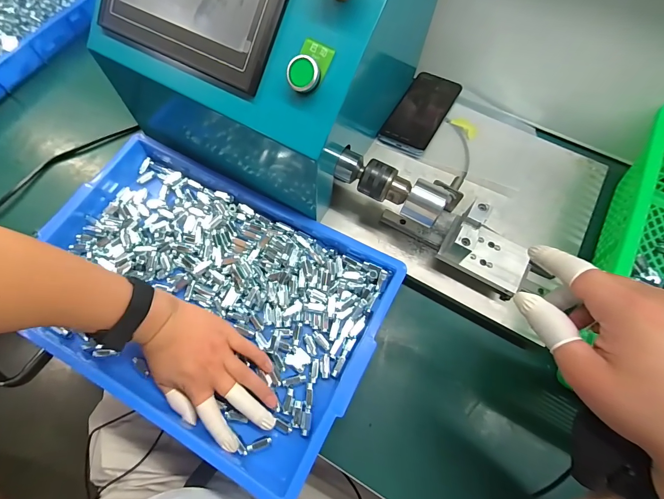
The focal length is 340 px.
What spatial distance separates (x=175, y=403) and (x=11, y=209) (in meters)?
0.397

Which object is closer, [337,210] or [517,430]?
[517,430]

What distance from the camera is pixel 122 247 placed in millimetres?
431

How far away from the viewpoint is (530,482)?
1.196 feet

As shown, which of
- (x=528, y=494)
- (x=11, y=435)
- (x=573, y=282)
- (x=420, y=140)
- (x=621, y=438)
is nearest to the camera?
(x=621, y=438)

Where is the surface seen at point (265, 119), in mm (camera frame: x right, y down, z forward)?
(-66, -126, 334)

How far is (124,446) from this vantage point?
476mm

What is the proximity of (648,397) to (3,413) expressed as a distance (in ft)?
4.989

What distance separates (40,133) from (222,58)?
45.0 centimetres

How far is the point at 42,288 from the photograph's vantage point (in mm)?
248

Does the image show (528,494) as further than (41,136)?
No

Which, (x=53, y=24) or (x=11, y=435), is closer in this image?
(x=53, y=24)

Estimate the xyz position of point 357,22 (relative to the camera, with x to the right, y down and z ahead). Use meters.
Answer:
(0.020, -0.193, 0.299)

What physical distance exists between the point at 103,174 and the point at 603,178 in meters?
0.685

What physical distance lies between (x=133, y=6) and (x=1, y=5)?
0.496m

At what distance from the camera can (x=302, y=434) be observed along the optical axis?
368 millimetres

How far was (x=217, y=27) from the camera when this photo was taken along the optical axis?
322 millimetres

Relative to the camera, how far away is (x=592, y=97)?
527 mm

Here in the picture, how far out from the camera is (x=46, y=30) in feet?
1.886

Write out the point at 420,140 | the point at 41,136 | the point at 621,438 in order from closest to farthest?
the point at 621,438 → the point at 420,140 → the point at 41,136

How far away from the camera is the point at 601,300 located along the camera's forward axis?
22.7 centimetres

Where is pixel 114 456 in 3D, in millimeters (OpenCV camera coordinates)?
(-317, 302, 466)

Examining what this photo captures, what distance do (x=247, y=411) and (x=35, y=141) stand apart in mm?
574
